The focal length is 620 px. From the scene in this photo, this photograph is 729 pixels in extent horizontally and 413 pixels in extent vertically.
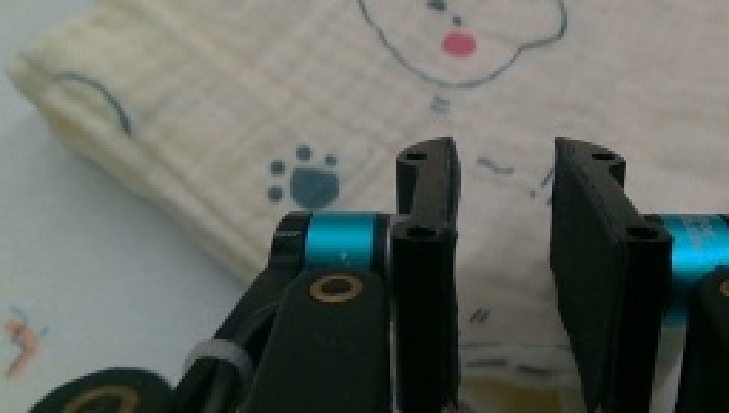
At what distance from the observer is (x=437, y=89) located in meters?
0.147

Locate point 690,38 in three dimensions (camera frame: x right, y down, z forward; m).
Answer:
(0.086, -0.044, 0.150)

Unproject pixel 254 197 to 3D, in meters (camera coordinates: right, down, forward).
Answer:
(-0.021, -0.002, 0.128)

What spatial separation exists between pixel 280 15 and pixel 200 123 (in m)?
0.034

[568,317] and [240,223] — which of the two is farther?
[240,223]

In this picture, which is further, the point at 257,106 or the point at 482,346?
the point at 257,106

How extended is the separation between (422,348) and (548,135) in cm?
7.9

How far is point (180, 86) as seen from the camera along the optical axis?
0.438 feet

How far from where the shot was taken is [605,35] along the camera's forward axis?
0.153 metres

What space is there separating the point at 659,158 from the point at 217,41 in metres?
0.103

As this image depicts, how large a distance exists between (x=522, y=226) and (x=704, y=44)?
0.082 metres

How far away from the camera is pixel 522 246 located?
0.109 m

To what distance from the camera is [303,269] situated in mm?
83

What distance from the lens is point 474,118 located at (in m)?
0.143

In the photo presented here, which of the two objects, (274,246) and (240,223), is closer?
(274,246)

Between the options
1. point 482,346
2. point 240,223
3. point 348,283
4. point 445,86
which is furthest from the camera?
point 445,86

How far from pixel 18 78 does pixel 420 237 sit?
0.331 ft

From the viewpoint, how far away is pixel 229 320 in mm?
77

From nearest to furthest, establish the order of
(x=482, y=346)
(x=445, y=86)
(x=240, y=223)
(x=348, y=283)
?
(x=348, y=283), (x=482, y=346), (x=240, y=223), (x=445, y=86)

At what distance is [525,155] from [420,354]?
0.240 feet

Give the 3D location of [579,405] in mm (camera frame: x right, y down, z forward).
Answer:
(32, 30, 90)

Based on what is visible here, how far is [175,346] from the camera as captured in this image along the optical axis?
0.125 metres

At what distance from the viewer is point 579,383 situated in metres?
0.089
